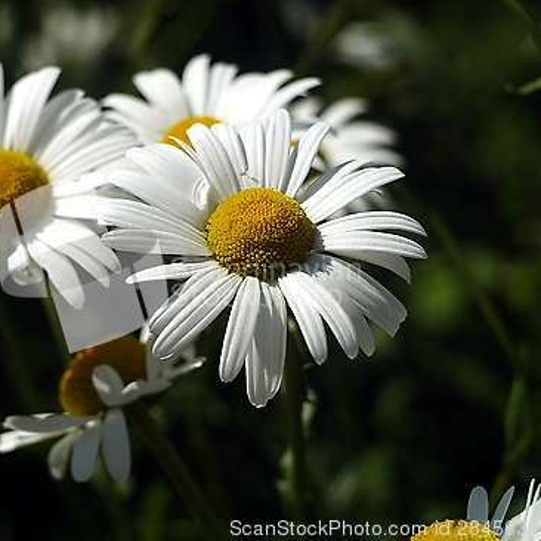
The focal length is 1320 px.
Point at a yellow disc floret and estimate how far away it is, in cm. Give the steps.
Location: (259, 232)
Opposite edges: (207, 231), (312, 234)
Apparent span = sqrt((312 - 207)**2 + (234 - 231)**2) = 105 px
True span ~ 1.6 cm
Depth = focal length * true span / apparent span = 1320 * 1.6 / 105 = 20.1 cm
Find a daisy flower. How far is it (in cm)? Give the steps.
Location: (260, 246)
Opposite edges: (110, 178), (405, 311)
Apparent span = sqrt((405 - 110)**2 + (311 - 178)**2) = 324 px
True span ~ 5.0 cm
Depth = focal length * true span / apparent span = 1320 * 5.0 / 324 = 20.4 cm
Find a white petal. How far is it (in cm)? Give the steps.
Location: (274, 336)
Opposite edges: (271, 286), (274, 395)
Apparent span = sqrt((274 - 271)**2 + (395 - 286)**2) = 109 px
True span ~ 1.6 cm
Depth = focal length * true span / apparent span = 1320 * 1.6 / 109 = 19.4 cm
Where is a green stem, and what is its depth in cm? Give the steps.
Location: (296, 432)
Opposite edges: (290, 339), (300, 522)
Apparent span = sqrt((300 - 290)**2 + (522 - 339)**2) = 183 px
True span ~ 2.9 cm
Depth = focal length * true span / apparent span = 1320 * 2.9 / 183 = 20.9 cm
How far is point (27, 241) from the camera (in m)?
0.217
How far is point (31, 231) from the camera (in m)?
0.219
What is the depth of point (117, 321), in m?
0.220
